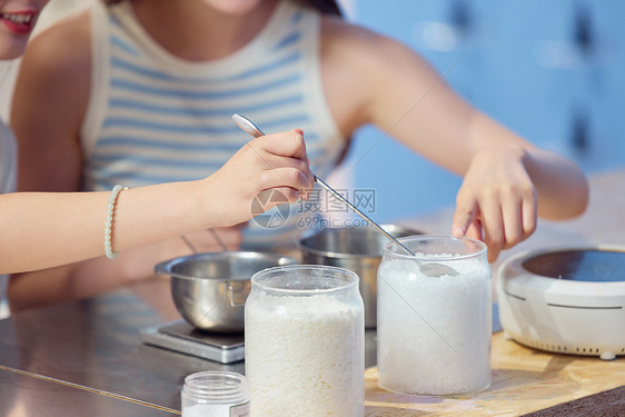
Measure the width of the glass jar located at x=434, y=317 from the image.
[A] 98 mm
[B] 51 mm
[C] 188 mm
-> A
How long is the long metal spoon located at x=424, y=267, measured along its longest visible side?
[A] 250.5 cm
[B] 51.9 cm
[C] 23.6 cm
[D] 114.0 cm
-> C
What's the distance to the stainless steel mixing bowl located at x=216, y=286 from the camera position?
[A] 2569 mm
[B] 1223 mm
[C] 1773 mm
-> B
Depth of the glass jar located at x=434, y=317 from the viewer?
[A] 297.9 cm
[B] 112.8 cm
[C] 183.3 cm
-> B
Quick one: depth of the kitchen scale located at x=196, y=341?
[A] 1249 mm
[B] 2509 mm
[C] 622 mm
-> A
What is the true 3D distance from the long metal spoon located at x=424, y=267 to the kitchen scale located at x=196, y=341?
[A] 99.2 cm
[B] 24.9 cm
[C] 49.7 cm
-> B
